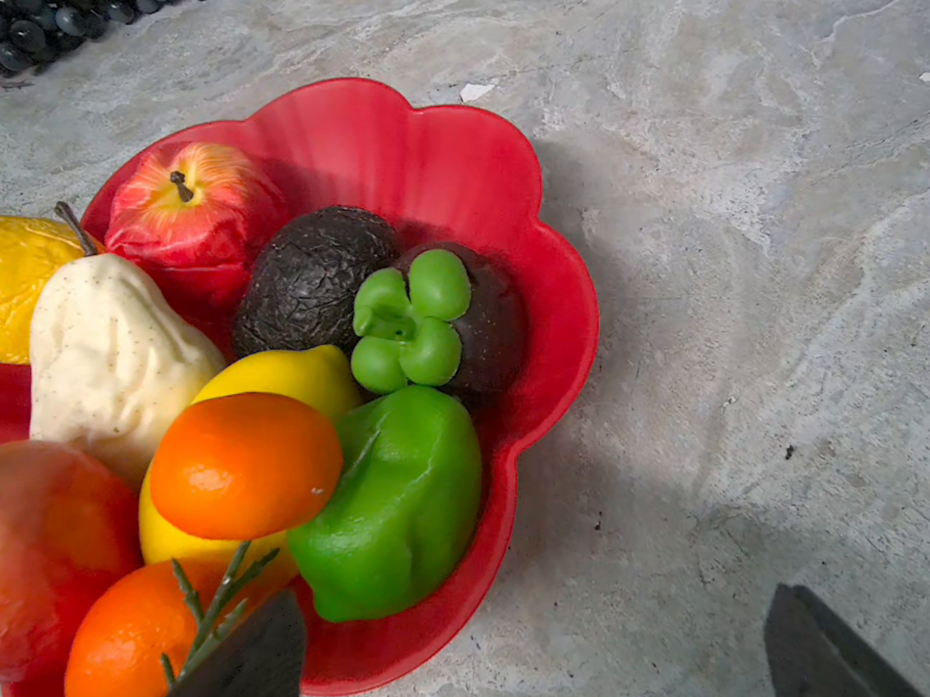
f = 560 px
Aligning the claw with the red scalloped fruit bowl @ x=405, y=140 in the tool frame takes 5.7 cm left and 3.2 cm up.
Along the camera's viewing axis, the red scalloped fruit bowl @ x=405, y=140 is 26.4 cm out.
